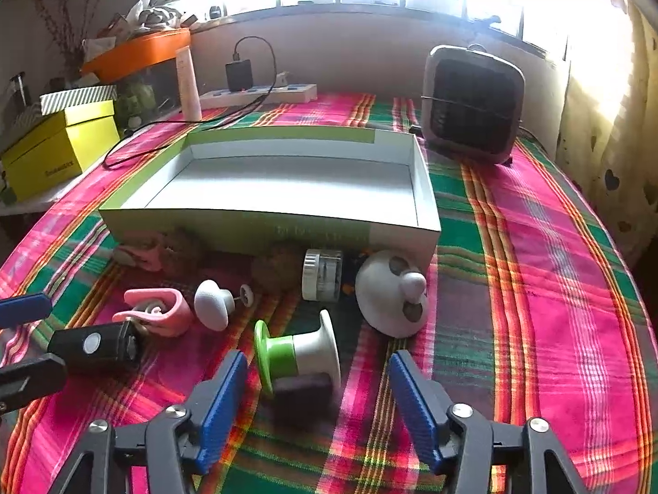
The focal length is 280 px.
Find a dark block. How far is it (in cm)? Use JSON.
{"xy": [301, 396], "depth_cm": 11.8}
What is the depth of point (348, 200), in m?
0.21
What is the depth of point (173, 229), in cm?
16.9
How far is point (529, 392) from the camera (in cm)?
10.7
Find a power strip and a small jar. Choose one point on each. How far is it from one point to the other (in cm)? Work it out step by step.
Power strip: pixel (297, 94), depth ≈ 41.3 cm
Small jar: pixel (322, 274), depth ≈ 13.4 cm
Difference in the image plane ≈ 33.0 cm
Depth difference = 41.3 - 13.4 = 27.9 cm
Total distance = √(difference in the image plane² + depth difference²) = √(33.0² + 27.9²) = 43.2 cm
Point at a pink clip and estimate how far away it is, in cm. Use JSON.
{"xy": [157, 313], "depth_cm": 13.0}
